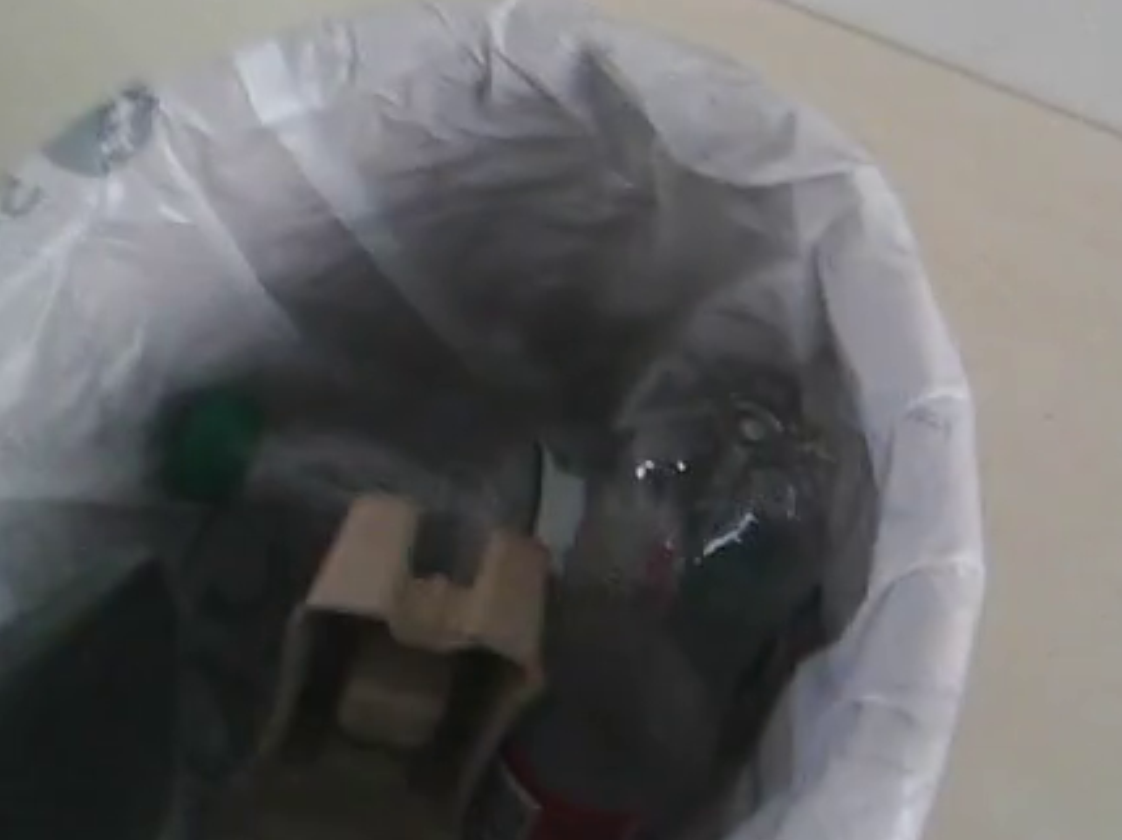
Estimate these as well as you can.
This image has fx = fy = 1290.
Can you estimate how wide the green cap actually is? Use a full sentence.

Width-wise, the green cap comes in at 29mm.

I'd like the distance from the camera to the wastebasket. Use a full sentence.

As far as I can tell, the wastebasket is 242mm from the camera.

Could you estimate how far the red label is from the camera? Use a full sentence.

In camera coordinates, the red label has a depth of 349mm.

